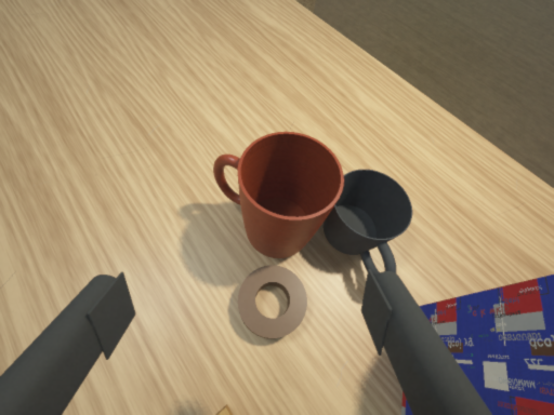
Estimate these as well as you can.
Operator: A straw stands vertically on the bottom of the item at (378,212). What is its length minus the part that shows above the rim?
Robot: 6.2 cm
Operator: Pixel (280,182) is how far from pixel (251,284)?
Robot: 10.9 cm
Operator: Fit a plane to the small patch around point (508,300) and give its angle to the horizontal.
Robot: 90°
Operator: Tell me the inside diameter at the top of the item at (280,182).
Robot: 7.7 cm
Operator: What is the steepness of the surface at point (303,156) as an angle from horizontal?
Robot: 89°
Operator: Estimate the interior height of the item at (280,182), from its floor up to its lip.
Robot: 10.0 cm
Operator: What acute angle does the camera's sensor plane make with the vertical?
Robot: 62°
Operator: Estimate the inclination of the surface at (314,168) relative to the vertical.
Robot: 1°
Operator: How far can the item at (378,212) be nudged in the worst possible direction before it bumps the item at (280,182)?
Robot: 0.5 cm
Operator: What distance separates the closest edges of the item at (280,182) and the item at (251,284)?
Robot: 1.1 cm
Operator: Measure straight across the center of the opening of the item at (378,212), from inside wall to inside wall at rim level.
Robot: 7.3 cm
